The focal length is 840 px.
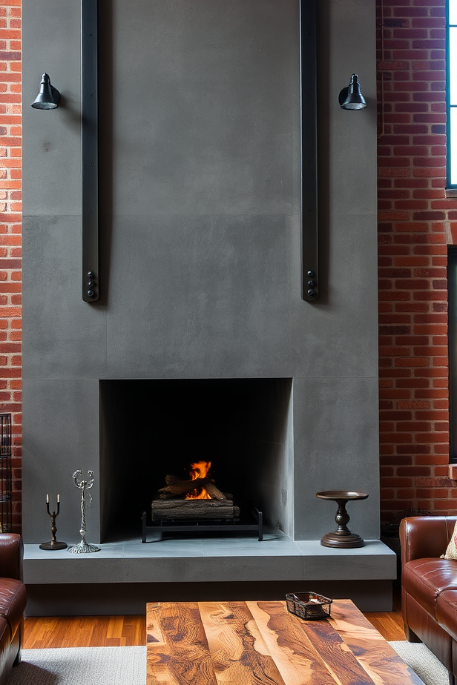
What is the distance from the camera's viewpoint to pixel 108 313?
189 inches

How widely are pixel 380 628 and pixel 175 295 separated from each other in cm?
211

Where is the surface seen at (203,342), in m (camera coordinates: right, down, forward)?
(-0.14, 0.00, 4.83)

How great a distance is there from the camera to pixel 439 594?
3.72m

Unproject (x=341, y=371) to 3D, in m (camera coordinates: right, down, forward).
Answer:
(0.66, 0.17, 4.90)

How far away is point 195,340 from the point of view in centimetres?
483

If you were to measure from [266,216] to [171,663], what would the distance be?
269cm

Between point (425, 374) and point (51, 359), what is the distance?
2.33m

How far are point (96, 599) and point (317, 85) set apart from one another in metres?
3.18

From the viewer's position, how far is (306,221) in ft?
15.8

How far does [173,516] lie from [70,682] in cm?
147

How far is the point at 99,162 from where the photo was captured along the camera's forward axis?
187 inches

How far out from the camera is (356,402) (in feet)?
16.1

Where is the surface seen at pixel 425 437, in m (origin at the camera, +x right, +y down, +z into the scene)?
(1.24, 0.60, 5.34)

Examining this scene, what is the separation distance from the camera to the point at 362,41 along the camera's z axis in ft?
16.0

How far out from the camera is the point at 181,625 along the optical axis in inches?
133

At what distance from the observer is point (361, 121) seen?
4871 mm

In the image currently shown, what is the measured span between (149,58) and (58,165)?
0.82 metres
